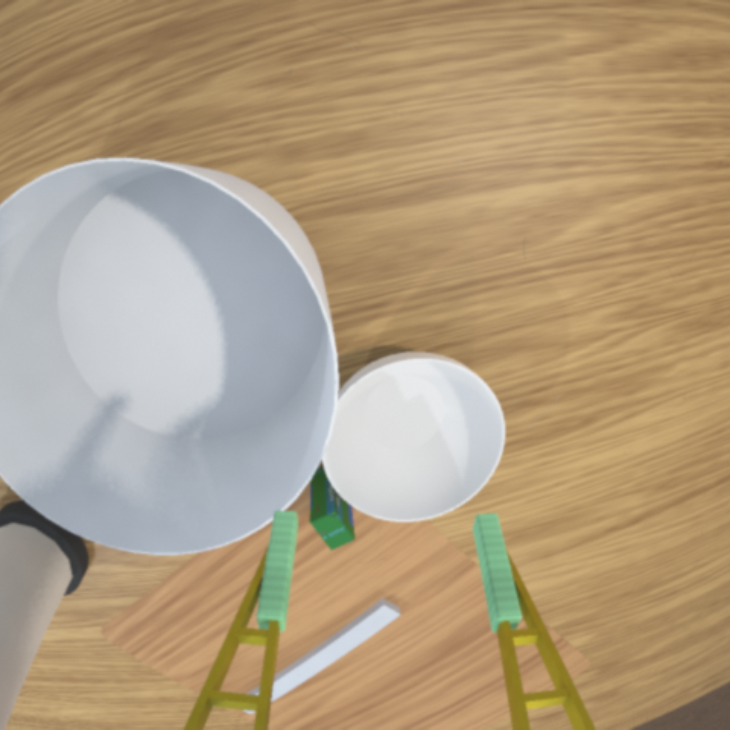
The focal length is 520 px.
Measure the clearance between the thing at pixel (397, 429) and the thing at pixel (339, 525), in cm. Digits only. 0.5
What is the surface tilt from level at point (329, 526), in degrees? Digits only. 0
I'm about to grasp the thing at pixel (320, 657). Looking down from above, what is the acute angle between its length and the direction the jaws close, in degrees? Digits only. 49
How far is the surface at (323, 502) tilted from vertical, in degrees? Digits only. 0
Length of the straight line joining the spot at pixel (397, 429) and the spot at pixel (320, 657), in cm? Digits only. 23.5
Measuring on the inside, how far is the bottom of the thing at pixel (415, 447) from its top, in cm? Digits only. 4.4
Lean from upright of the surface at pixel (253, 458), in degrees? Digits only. 1
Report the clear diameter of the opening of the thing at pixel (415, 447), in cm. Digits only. 10.6
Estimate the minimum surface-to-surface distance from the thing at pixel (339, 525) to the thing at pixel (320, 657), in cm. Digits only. 11.3
